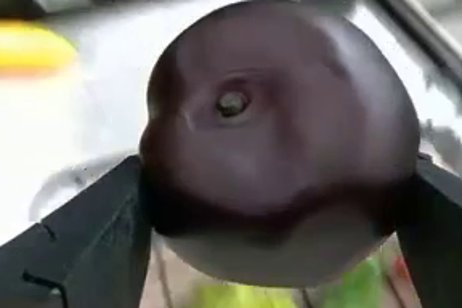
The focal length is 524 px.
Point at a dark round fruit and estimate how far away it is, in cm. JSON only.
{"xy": [276, 138], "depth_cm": 9.1}
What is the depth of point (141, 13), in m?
0.530
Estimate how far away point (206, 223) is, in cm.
9.2
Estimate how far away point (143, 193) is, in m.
0.092
